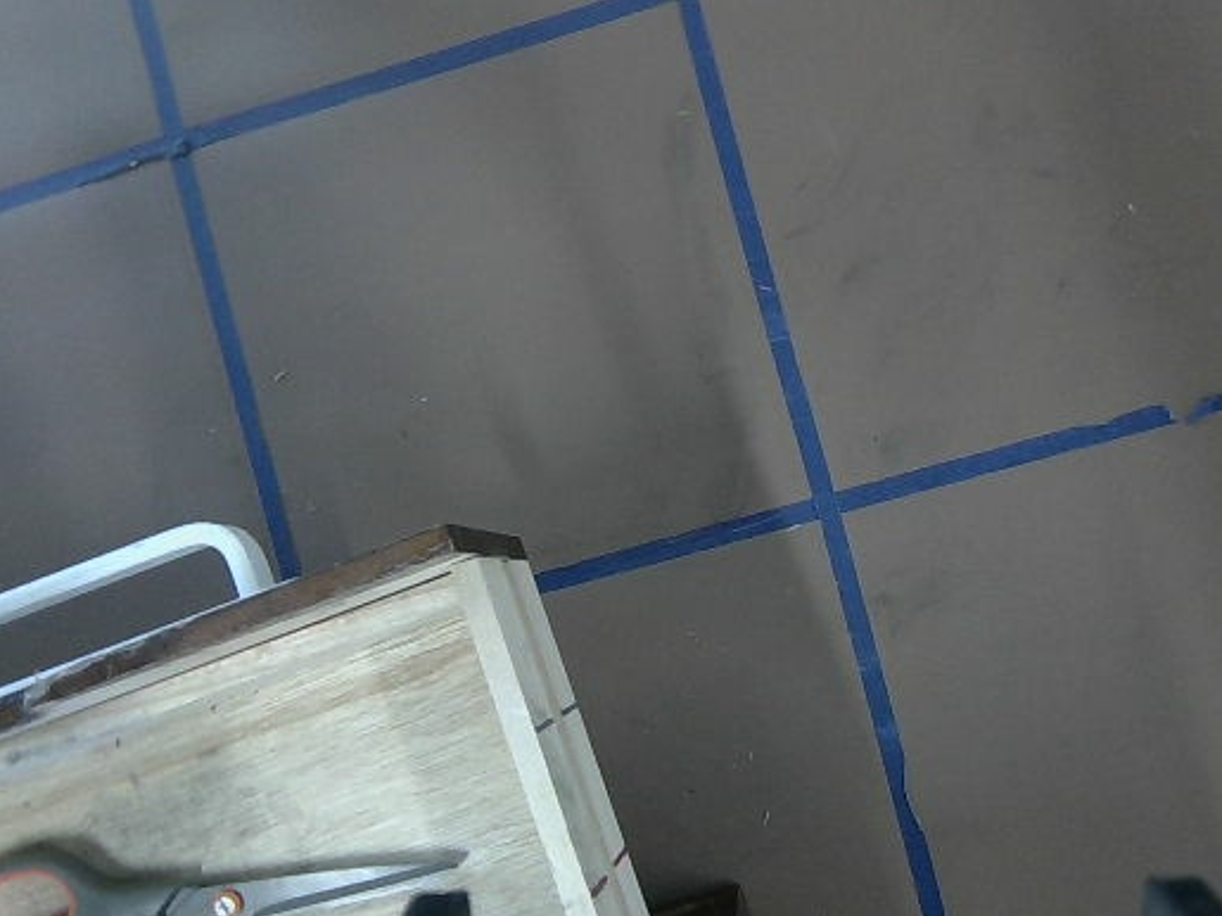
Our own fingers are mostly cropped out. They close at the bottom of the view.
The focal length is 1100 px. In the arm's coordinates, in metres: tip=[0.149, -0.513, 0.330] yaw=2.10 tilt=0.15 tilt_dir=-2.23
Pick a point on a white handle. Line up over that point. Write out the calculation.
White handle: at (231, 542)
Going straight down, the gripper lands at: (796, 664)
Offset right in the image: about -0.183 m
Offset up in the image: about 0.057 m
Image right, in the arm's axes = (cos(yaw), sin(yaw)) = (cos(2.10), sin(2.10)) = (-0.505, 0.863)
Image up, in the arm's axes = (-sin(yaw), cos(yaw)) = (-0.863, -0.505)
Move = offset right * image right + offset up * image up = -0.183 * (-0.505, 0.863) + 0.057 * (-0.863, -0.505) = (0.043, -0.187) m
Goal = tip + move = (0.149, -0.513) + (0.043, -0.187) = (0.192, -0.700) m
Distance to move = sqrt(0.043^2 + (-0.187)^2) = 0.192 m
Lined up to begin with (within 0.02 m)? 0.192 >= 0.02, so no
